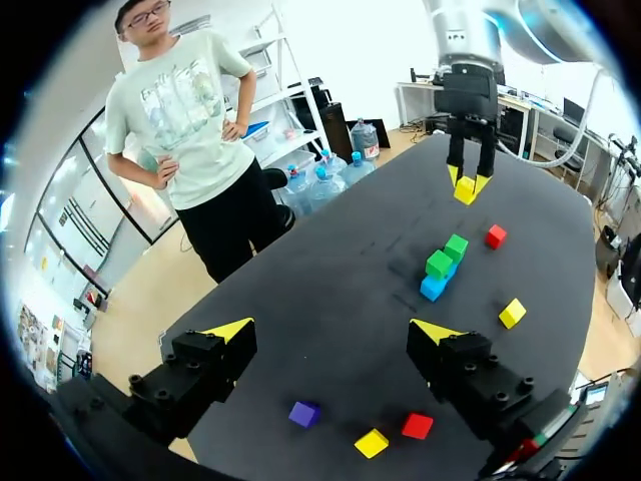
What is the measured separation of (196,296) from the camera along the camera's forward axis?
149.0 centimetres

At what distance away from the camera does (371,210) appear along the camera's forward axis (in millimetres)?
472

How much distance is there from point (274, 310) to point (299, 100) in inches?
72.85

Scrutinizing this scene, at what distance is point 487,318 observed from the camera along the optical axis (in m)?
0.247

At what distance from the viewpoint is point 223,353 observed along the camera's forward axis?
72mm

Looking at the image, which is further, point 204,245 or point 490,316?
point 204,245

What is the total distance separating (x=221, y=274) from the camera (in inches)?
28.13

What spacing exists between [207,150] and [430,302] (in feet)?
2.093

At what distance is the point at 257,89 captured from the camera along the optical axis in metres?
1.053

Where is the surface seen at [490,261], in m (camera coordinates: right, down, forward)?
(0.293, 0.029, 0.305)

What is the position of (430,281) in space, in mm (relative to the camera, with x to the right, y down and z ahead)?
(151, 55, 292)

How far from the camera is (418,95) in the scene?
2249 millimetres

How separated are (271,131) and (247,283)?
1.261 m

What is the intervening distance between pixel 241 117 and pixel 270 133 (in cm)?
78.8

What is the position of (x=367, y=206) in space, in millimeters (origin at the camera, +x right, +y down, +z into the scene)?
(86, -90, 486)

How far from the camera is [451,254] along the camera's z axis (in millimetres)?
289

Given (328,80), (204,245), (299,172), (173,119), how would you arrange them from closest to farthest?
1. (173,119)
2. (204,245)
3. (299,172)
4. (328,80)

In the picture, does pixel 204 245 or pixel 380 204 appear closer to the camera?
pixel 380 204

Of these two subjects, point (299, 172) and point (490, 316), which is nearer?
point (490, 316)

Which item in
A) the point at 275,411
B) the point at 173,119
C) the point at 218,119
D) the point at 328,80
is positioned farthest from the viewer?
the point at 328,80

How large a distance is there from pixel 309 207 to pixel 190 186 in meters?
1.036

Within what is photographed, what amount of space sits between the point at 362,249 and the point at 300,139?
1.373 metres

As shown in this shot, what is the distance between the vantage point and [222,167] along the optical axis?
1.772ft
